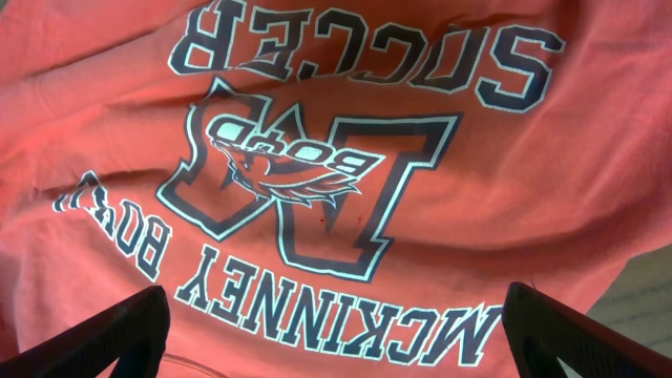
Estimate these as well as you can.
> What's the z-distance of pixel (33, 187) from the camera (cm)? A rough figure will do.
Approximately 24 centimetres.
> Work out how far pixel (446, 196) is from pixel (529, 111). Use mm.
Approximately 62 millimetres.
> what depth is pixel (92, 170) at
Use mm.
Approximately 233 millimetres.
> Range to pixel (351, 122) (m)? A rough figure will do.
Approximately 0.19 metres.
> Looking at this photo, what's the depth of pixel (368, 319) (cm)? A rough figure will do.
Approximately 21 centimetres.
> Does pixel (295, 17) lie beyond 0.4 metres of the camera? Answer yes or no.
No.
